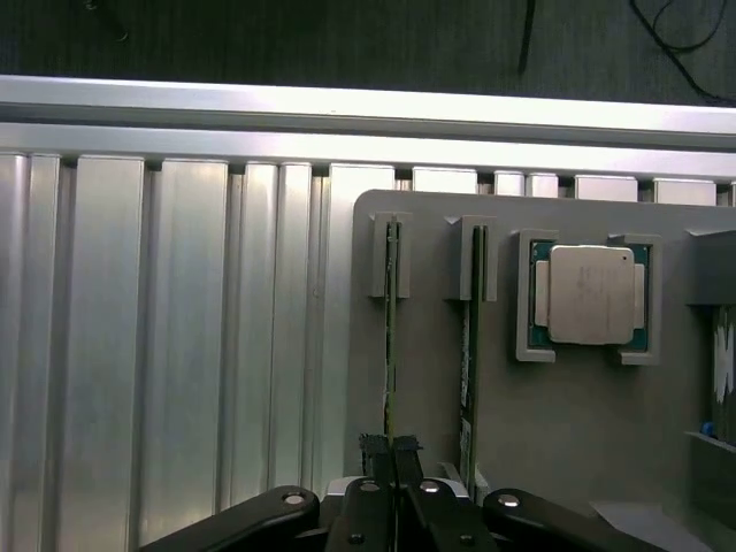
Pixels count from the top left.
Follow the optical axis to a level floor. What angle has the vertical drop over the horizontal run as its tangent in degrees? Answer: 87°
